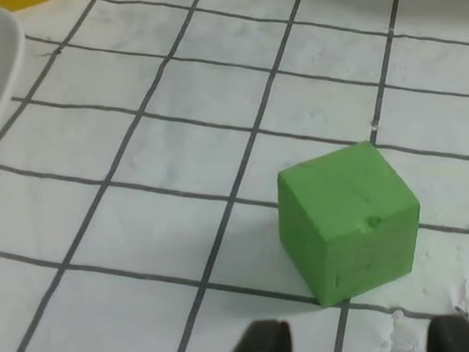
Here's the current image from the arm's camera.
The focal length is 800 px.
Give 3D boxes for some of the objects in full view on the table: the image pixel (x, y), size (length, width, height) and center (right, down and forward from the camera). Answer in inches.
green cube: [349, 223], [1.4, 1.3, 1.4], [1.4, 0.7, 10.2] in

